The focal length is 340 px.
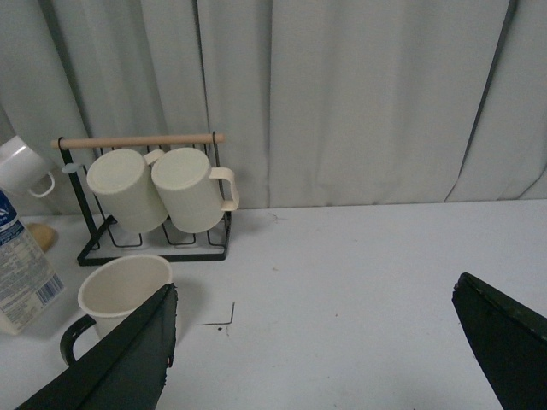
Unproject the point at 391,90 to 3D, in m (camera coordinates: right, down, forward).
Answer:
(0.180, -0.182, 0.516)

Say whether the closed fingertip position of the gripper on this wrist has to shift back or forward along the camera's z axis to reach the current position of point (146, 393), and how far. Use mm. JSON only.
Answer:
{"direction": "back", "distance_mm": 20}

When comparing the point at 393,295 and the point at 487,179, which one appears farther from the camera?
the point at 487,179

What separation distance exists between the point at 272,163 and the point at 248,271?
0.191 m

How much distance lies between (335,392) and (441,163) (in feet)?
1.418

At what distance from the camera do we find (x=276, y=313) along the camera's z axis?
432 millimetres

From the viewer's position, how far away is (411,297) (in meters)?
0.452

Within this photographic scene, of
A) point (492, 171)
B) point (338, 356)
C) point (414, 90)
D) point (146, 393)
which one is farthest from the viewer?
point (492, 171)

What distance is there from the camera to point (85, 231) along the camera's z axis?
0.608 meters

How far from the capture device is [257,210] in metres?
0.651

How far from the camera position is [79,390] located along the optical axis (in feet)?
0.204

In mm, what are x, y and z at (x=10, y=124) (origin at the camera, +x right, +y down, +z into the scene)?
(-411, -133, 526)

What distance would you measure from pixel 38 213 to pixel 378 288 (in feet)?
2.089

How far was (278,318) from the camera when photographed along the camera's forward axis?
1.395 feet

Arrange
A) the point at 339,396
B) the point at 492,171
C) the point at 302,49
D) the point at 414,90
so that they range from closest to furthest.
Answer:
the point at 339,396 < the point at 302,49 < the point at 414,90 < the point at 492,171

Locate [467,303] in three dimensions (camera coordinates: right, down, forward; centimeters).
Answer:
(5.3, 2.6, 9.3)

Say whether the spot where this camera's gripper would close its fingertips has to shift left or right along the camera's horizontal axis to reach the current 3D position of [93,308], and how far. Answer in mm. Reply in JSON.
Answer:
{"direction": "left", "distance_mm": 192}

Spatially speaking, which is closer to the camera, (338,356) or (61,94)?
(338,356)

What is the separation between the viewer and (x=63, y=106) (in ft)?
1.670

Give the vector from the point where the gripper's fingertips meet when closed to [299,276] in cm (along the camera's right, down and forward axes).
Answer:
(2.9, 7.4, 39.0)

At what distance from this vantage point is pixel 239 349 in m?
0.387

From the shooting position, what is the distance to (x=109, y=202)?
0.434 metres

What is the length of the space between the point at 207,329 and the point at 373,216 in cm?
36.3

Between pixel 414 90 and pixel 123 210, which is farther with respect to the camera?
pixel 414 90

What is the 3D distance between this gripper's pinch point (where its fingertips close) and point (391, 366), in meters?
0.326

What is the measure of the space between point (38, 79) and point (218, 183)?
30.4 centimetres

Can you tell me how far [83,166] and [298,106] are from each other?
323 millimetres
